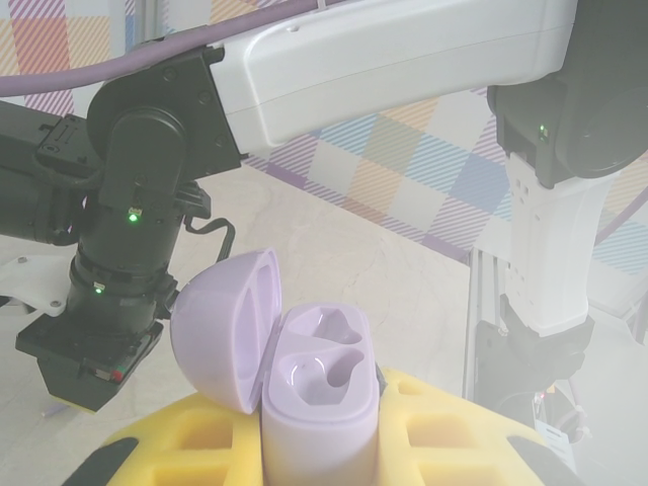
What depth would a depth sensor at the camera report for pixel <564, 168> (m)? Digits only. 0.255
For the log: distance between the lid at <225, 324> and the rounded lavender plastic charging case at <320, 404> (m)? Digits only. 0.022
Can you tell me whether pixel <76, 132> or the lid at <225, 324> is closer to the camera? lid at <225, 324>
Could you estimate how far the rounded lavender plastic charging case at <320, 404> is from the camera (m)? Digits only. 0.069
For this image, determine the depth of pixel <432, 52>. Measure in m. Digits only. 0.198
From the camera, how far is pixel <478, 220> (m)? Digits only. 0.735
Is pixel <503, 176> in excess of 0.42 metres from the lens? yes
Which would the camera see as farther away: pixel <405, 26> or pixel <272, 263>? pixel <405, 26>
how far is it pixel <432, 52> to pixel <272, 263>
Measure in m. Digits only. 0.160
